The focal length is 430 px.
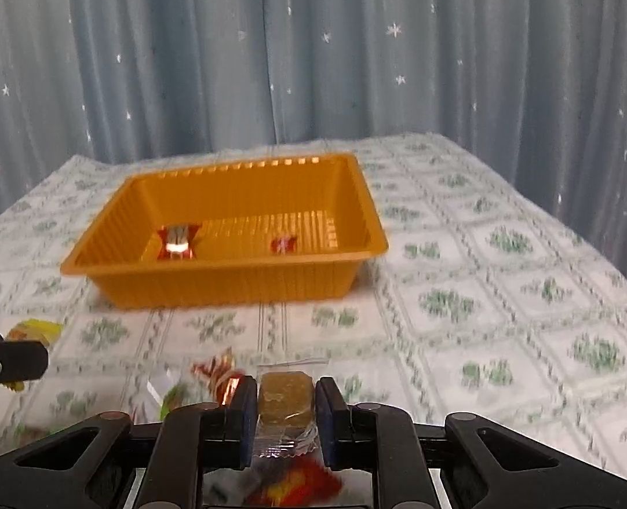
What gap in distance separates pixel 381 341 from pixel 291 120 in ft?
2.04

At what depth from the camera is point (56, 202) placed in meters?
0.65

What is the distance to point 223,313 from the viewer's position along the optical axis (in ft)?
1.22

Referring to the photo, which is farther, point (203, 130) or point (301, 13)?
point (203, 130)

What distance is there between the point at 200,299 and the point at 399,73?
2.135ft

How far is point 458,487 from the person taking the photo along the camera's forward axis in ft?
0.24

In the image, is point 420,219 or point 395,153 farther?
point 395,153

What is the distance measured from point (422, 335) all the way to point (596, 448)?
0.533 ft

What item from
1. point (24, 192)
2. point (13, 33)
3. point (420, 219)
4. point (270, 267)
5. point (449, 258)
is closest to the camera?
point (270, 267)

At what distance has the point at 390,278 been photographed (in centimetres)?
40.2

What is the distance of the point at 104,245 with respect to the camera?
39.1cm

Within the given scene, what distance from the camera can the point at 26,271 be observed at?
0.45 metres

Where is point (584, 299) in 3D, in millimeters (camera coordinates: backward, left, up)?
(-349, -255, -38)

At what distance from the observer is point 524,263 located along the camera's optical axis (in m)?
0.41

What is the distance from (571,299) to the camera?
350 millimetres

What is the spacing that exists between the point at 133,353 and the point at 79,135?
68.3cm

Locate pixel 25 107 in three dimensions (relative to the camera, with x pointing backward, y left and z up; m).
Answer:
(-0.760, 0.624, 0.336)

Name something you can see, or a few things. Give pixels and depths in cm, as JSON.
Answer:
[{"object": "orange tray", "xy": [228, 282], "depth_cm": 35.1}]
